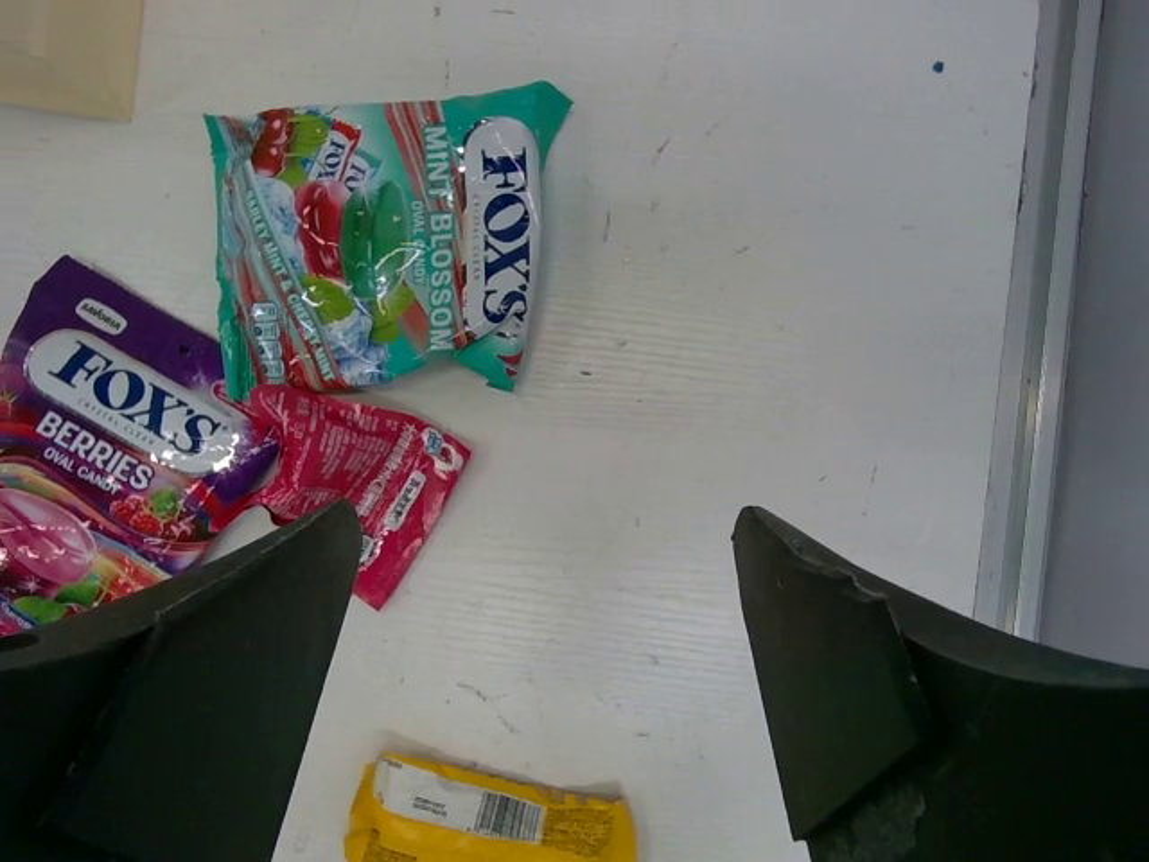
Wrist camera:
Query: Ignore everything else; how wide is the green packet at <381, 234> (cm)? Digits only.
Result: 14.7
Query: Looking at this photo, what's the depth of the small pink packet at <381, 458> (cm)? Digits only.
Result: 32.6
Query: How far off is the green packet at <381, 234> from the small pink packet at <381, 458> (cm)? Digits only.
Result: 10.0
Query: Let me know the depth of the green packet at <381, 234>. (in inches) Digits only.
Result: 12.0
